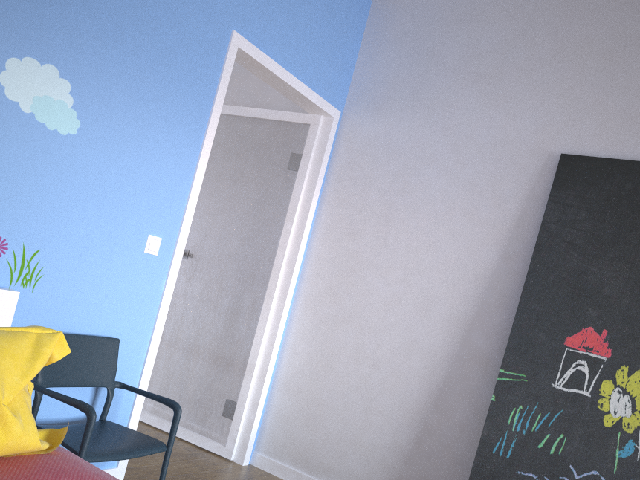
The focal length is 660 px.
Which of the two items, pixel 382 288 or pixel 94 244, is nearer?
pixel 94 244

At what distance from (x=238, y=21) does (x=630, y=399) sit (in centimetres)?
238

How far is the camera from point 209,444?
3789 mm

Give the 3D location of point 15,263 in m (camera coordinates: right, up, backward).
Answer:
(-1.08, -0.08, -2.31)

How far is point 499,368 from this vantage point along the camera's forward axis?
3.19 m

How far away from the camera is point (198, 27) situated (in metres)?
2.86

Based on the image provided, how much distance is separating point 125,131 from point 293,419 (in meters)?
1.91

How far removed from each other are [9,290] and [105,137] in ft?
2.31

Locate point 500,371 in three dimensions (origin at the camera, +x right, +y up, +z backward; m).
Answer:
(0.84, -0.61, -3.05)

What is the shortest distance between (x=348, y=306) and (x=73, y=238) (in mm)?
1655

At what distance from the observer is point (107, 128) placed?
8.36ft

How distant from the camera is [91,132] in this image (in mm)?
2488

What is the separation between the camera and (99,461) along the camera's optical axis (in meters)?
2.22

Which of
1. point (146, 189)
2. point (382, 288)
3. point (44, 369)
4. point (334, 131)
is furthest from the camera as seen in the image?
point (334, 131)

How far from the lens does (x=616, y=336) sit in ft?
9.40

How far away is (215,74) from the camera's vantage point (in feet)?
9.84

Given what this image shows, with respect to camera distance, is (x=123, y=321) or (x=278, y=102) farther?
(x=278, y=102)

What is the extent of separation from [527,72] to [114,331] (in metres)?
2.39

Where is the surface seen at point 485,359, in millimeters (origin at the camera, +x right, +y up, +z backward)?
(810, -587, -3234)

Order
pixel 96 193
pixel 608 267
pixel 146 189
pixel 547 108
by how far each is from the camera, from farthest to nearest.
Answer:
1. pixel 547 108
2. pixel 608 267
3. pixel 146 189
4. pixel 96 193

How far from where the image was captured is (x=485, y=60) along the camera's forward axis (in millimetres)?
3559

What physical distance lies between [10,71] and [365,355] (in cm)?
222

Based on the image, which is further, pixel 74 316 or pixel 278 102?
pixel 278 102
